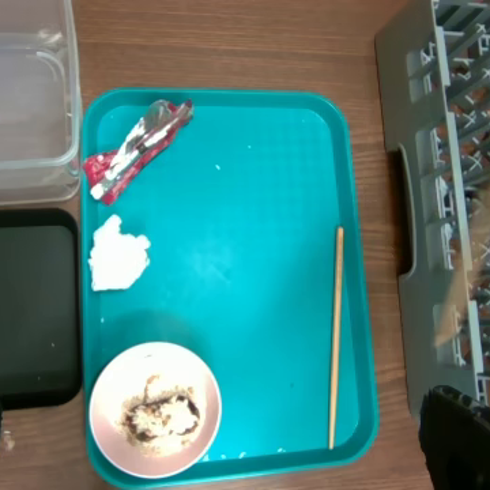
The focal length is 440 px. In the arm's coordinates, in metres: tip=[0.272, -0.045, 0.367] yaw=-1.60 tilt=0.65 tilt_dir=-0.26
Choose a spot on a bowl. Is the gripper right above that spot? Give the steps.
Bowl: pixel (161, 360)
Where the gripper would land: (148, 342)
Error right in the picture ≈ 0.014 m
Error up in the picture ≈ -0.018 m
Picture right, in the arm's axes = (cos(yaw), sin(yaw)) = (cos(-1.60), sin(-1.60)) = (-0.029, -1.000)
Picture up, in the arm's axes = (-sin(yaw), cos(yaw)) = (1.000, -0.029)
Move = error right × picture right + error up × picture up = 0.014 × (-0.029, -1.000) + (-0.018) × (1.000, -0.029) = (-0.018, -0.013) m
Target = tip + move = (0.272, -0.045) + (-0.018, -0.013) = (0.254, -0.058) m
Length of the move = √((-0.018)² + (-0.013)²) = 0.022 m
Lined up (within 0.02 m)? 0.022 ≥ 0.02, so no
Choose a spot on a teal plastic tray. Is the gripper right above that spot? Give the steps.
Teal plastic tray: pixel (240, 202)
Where the gripper would land: (148, 342)
Error right in the picture ≈ 0.098 m
Error up in the picture ≈ 0.154 m
Picture right, in the arm's axes = (cos(yaw), sin(yaw)) = (cos(-1.60), sin(-1.60)) = (-0.029, -1.000)
Picture up, in the arm's axes = (-sin(yaw), cos(yaw)) = (1.000, -0.029)
Move = error right × picture right + error up × picture up = 0.098 × (-0.029, -1.000) + 0.154 × (1.000, -0.029) = (0.151, -0.102) m
Target = tip + move = (0.272, -0.045) + (0.151, -0.102) = (0.423, -0.147) m
Length of the move = √(0.151² + (-0.102)²) = 0.182 m
Lined up (within 0.02 m)? 0.182 ≥ 0.02, so no
